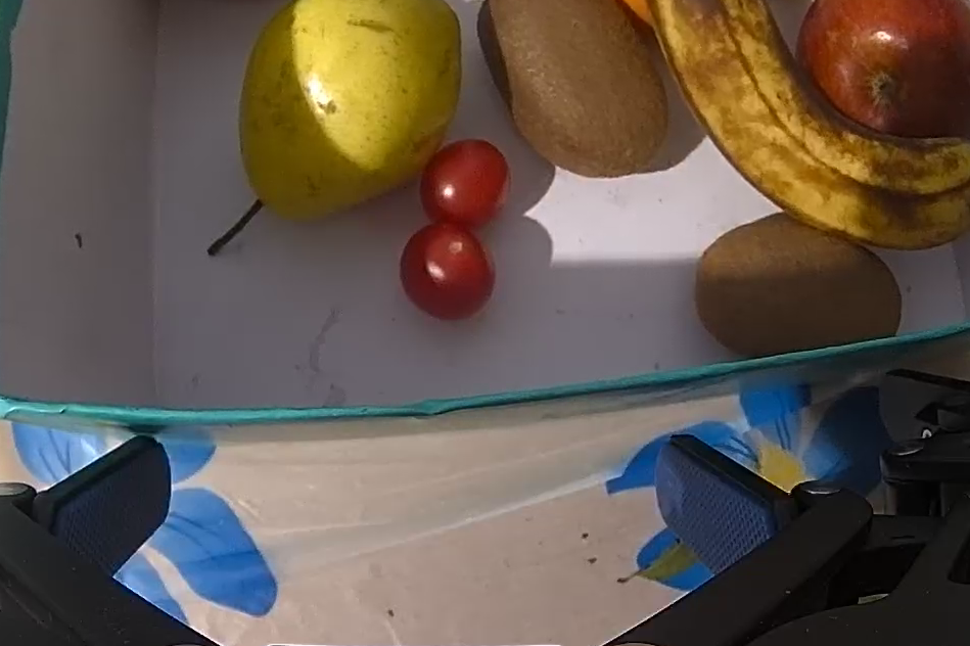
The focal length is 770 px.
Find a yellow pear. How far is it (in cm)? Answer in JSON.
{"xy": [347, 92], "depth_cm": 18.4}
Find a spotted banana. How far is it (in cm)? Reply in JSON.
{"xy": [765, 73], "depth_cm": 19.1}
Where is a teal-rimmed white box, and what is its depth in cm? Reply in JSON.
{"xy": [19, 12], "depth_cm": 13.7}
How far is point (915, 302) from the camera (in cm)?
22.6
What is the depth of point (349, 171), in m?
0.194
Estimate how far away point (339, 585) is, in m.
0.204
